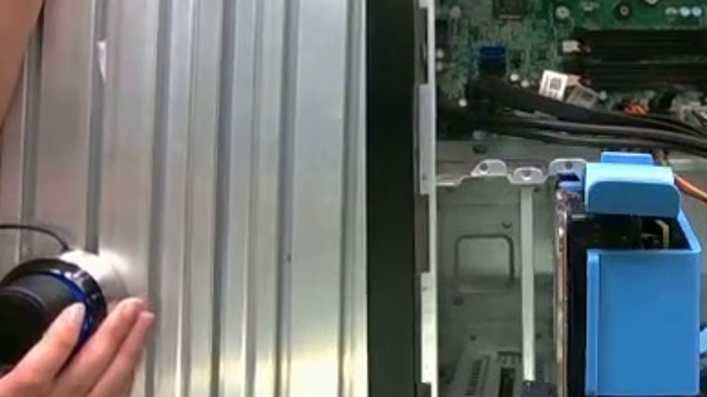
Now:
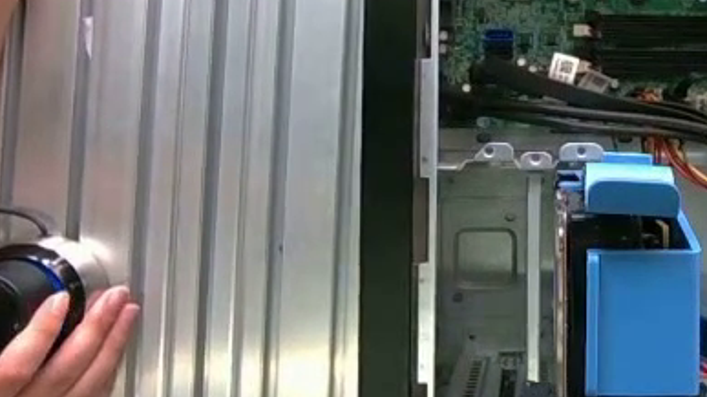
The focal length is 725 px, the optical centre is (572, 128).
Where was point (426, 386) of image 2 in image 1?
[430, 386]
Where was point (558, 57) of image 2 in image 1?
[547, 74]
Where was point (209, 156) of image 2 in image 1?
[219, 171]
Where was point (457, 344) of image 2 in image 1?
[459, 345]
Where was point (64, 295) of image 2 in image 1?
[81, 306]
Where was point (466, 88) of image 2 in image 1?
[463, 103]
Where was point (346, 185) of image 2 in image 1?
[350, 196]
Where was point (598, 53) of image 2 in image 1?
[586, 68]
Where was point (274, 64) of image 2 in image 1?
[280, 83]
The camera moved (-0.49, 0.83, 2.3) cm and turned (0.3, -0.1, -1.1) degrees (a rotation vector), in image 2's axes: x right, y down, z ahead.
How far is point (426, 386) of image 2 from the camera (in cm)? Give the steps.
Match in image 1: (430, 386)
Lens distortion: small
Corrected for the turn = (430, 386) rotated by (-0.3, 0.1, 1.1) degrees = (426, 387)
Parallax in y = 387 - 386 = 1 px, too small to triangulate
Depth by eye ≈ 26.7 cm
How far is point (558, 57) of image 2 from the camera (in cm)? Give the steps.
Match in image 1: (547, 74)
Lens distortion: small
Corrected for the turn = (547, 74) rotated by (-0.3, 0.1, 1.1) degrees = (549, 77)
Parallax in y = 77 - 57 = 20 px
Pixels from centre = 77 - 128 = -51 px
Depth = (focal length · move down - pixels from centre · move ahead) / parallax = (725 · 0.83 - (-51) · 2.3) / 20 = (601.75 - (-117.3)) / 20 = 719.05 / 20 = 36.0 cm
